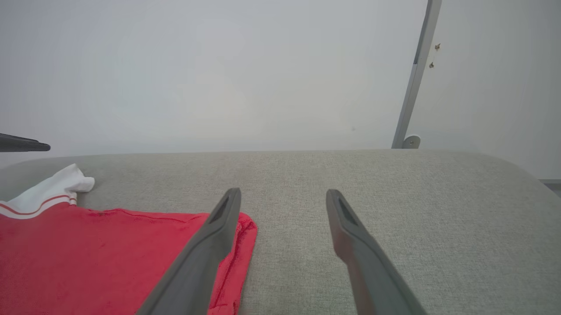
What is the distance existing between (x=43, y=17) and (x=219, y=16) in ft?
1.22

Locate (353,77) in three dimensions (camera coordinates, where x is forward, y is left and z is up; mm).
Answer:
(464, -158, 172)

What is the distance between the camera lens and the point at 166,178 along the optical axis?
1.130 feet

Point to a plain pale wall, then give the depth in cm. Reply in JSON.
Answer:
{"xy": [210, 65], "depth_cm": 47.1}

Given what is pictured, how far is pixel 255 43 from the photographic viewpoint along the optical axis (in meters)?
0.44

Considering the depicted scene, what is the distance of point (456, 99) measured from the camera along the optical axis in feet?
1.80

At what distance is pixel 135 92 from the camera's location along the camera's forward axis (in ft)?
1.70

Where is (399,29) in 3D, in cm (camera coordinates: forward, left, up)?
(40.9, -22.9, 24.7)

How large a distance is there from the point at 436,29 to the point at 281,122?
39.7 centimetres

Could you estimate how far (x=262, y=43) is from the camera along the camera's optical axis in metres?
0.44

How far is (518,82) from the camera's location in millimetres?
507

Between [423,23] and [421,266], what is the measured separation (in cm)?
44.7

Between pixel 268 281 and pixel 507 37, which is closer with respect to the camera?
pixel 268 281

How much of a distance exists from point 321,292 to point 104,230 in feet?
0.85

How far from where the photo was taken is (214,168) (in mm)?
355

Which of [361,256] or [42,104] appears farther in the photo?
[42,104]

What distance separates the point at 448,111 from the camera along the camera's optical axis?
56.7 centimetres
